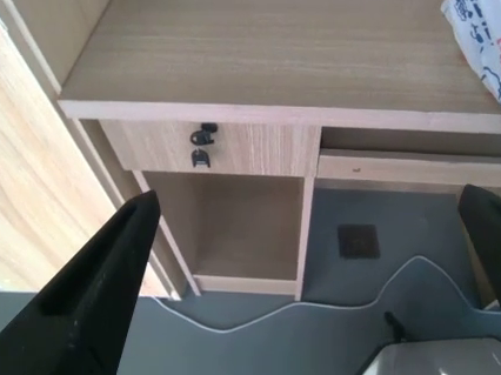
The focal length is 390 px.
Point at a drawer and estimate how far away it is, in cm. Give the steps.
Position in the image: (256, 149)
Opposite edges: (112, 145), (318, 151)
Size in pixels = √((318 - 112)² + (151 - 145)²) = 206 px
Actual size ≈ 26.8 cm
Depth = focal length × actual size / size in pixels = 390 × 26.8 / 206 = 50.7 cm
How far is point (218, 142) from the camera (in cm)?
48.9
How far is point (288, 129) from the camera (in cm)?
46.8
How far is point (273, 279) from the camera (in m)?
0.897
